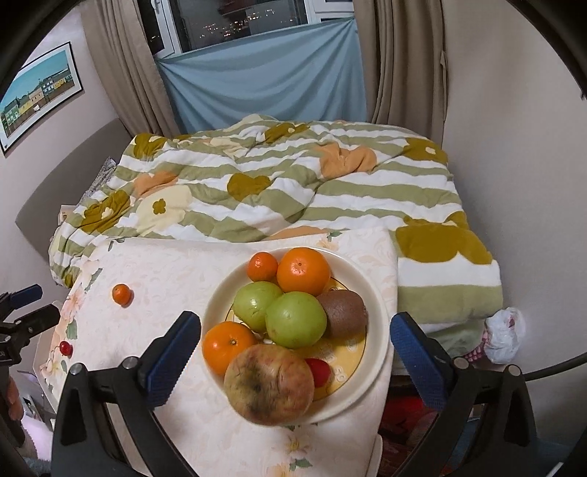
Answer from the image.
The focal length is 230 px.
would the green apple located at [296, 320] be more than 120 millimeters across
no

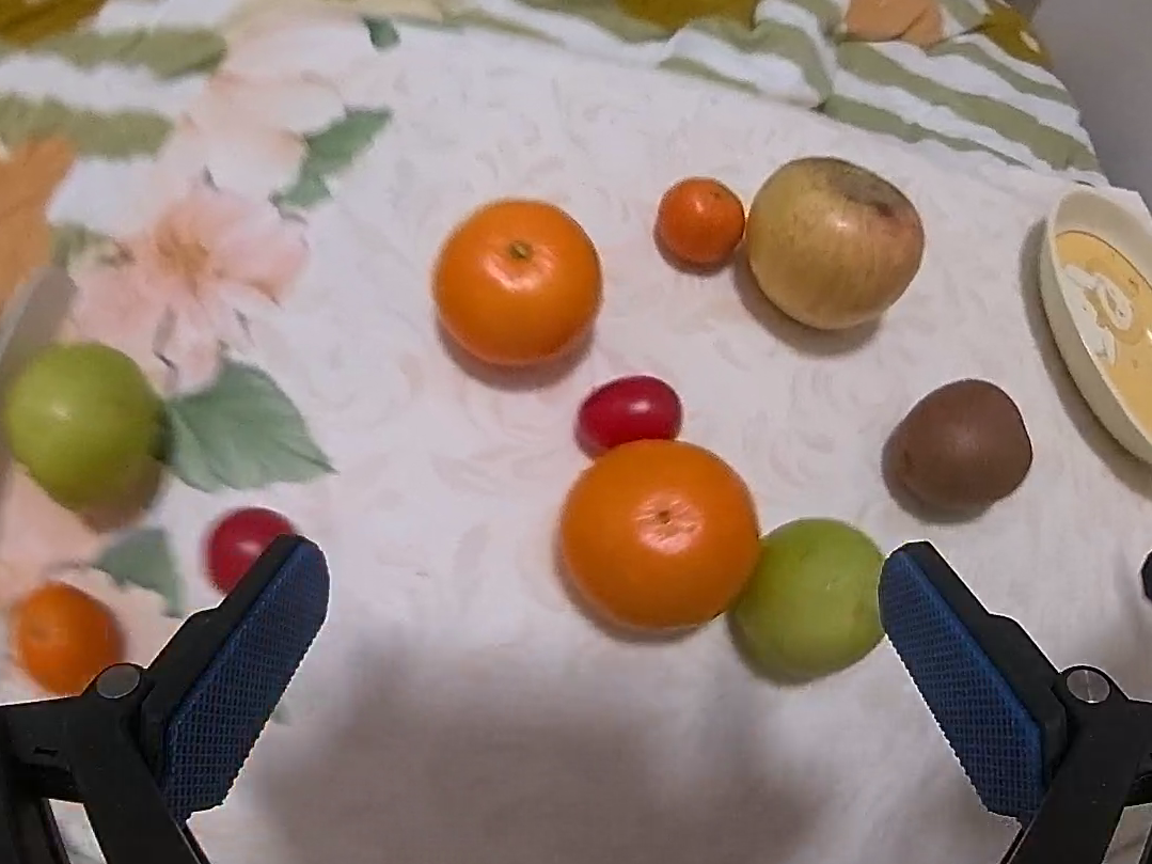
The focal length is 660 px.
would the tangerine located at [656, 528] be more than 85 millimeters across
no

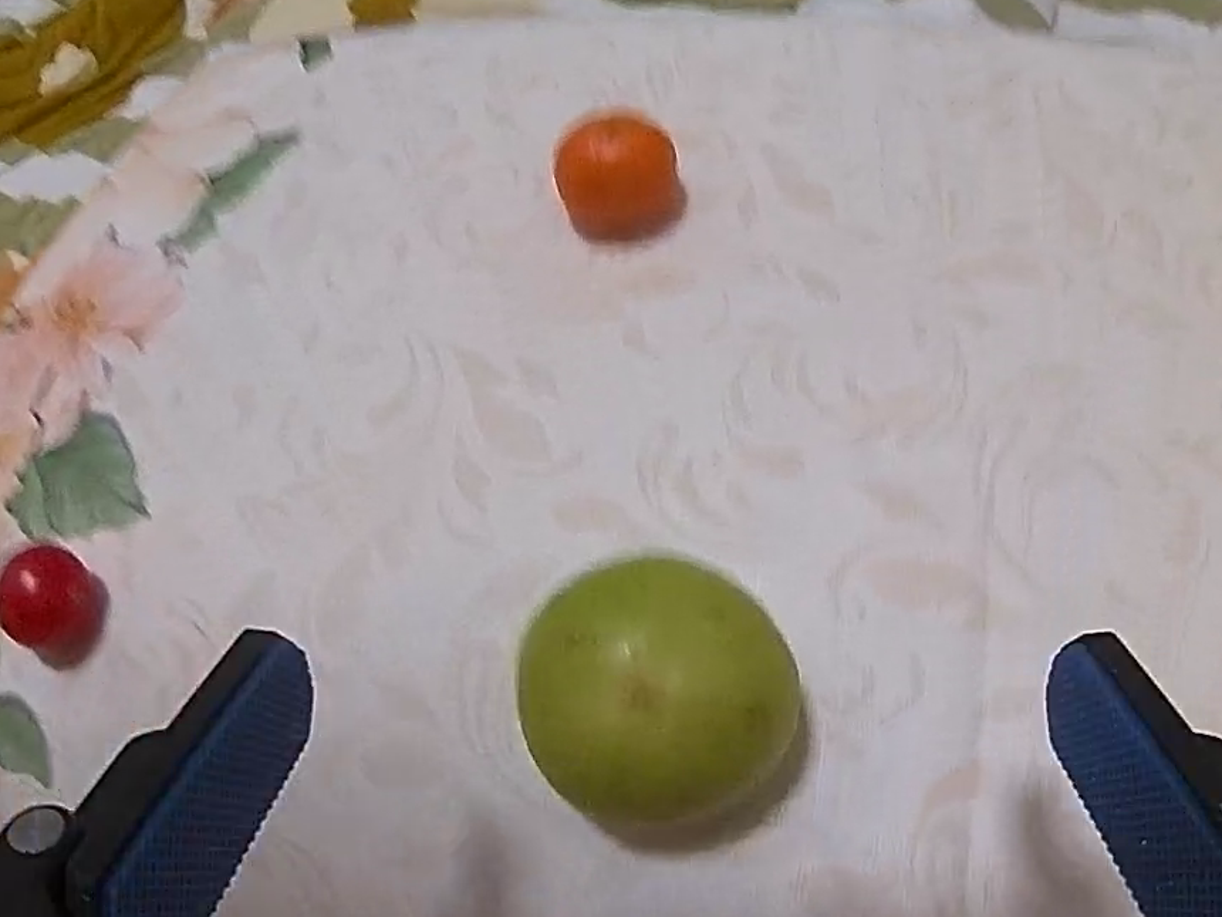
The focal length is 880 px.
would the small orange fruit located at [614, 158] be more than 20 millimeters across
yes

